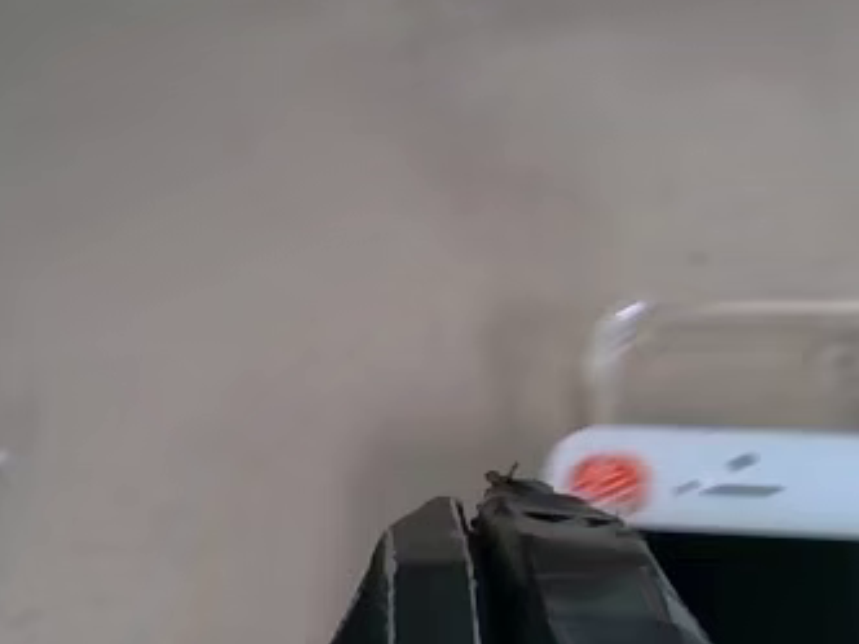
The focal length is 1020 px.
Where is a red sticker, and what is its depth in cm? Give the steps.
Pixel: (609, 482)
Edge pixels: (570, 484), (648, 484)
Size in the image = 648 - 570 = 78 px
Real size: about 1.1 cm
Distance = focal length * real size / size in the image = 1020 * 1.1 / 78 = 14.4 cm
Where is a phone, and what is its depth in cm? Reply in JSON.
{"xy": [805, 541], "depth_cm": 13.9}
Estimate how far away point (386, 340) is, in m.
0.180
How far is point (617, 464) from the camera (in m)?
0.149
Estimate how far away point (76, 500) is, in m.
0.171
